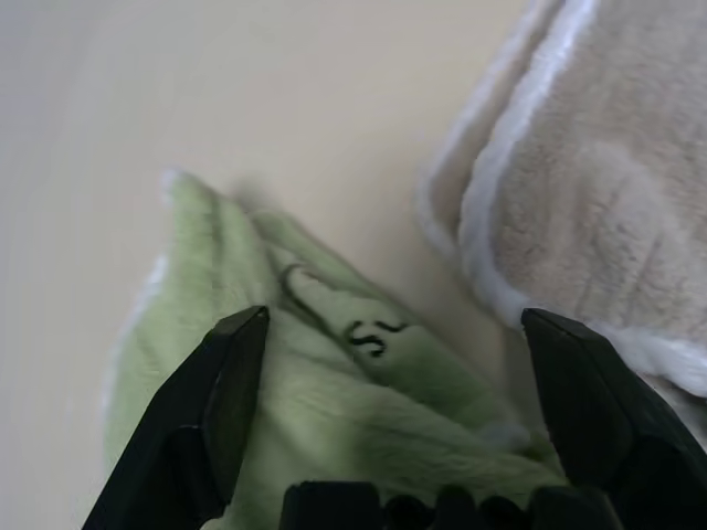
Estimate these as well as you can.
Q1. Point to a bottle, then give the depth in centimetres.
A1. not in this picture

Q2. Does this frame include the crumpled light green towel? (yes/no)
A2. yes

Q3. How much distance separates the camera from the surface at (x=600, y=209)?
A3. 14.8 centimetres

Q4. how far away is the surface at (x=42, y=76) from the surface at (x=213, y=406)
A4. 37.0 centimetres

